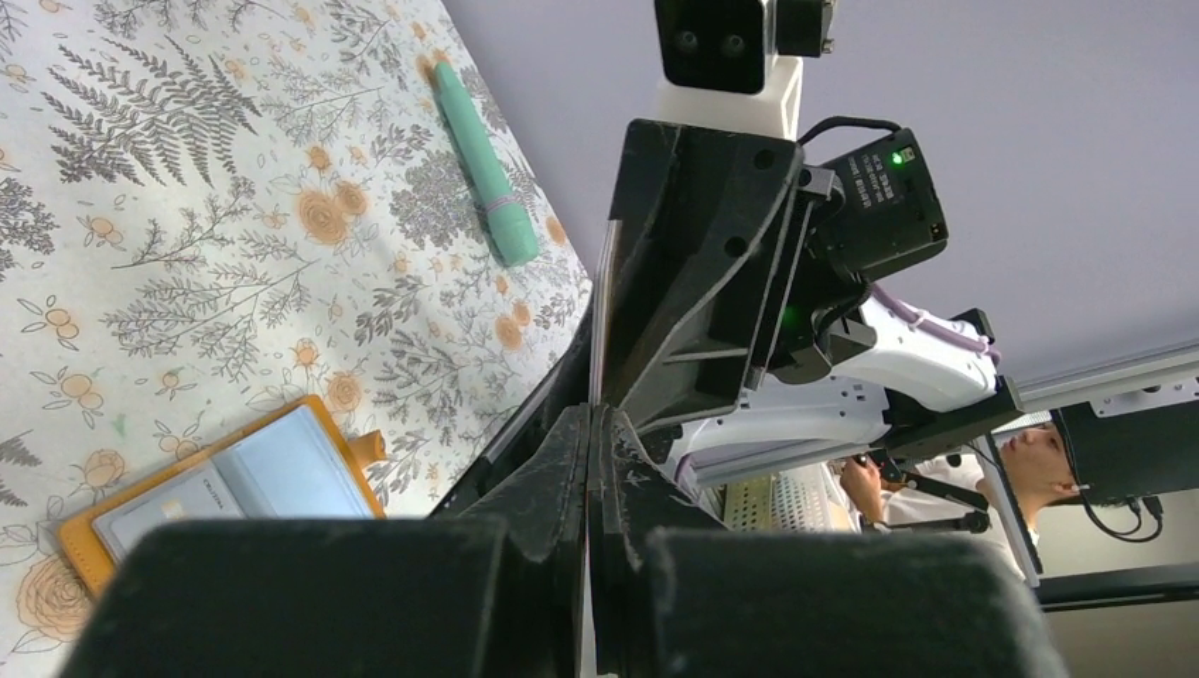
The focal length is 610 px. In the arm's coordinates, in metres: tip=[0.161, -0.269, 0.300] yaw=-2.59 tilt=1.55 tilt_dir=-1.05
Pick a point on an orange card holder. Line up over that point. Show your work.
Orange card holder: pixel (85, 550)
Going straight down, the gripper lands at: (76, 600)
Error right in the picture ≈ -0.008 m
Error up in the picture ≈ 0.020 m
Picture right, in the arm's axes = (cos(yaw), sin(yaw)) = (cos(-2.59), sin(-2.59)) = (-0.852, -0.524)
Picture up, in the arm's axes = (-sin(yaw), cos(yaw)) = (0.524, -0.852)
Move = error right × picture right + error up × picture up = -0.008 × (-0.852, -0.524) + 0.020 × (0.524, -0.852) = (0.017, -0.013) m
Goal = tip + move = (0.161, -0.269) + (0.017, -0.013) = (0.178, -0.282) m
Distance to move = √(0.017² + (-0.013)²) = 0.021 m
Lined up before moving (within 0.02 m)? 0.021 ≥ 0.02, so no
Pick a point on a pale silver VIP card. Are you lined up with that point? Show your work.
Pale silver VIP card: pixel (192, 497)
Going straight down, the gripper lands at: (76, 600)
Error right in the picture ≈ 0.024 m
Error up in the picture ≈ 0.057 m
Picture right, in the arm's axes = (cos(yaw), sin(yaw)) = (cos(-2.59), sin(-2.59)) = (-0.852, -0.524)
Picture up, in the arm's axes = (-sin(yaw), cos(yaw)) = (0.524, -0.852)
Move = error right × picture right + error up × picture up = 0.024 × (-0.852, -0.524) + 0.057 × (0.524, -0.852) = (0.009, -0.061) m
Goal = tip + move = (0.161, -0.269) + (0.009, -0.061) = (0.170, -0.330) m
Distance to move = √(0.009² + (-0.061)²) = 0.062 m
Lined up (within 0.02 m)? 0.062 ≥ 0.02, so no
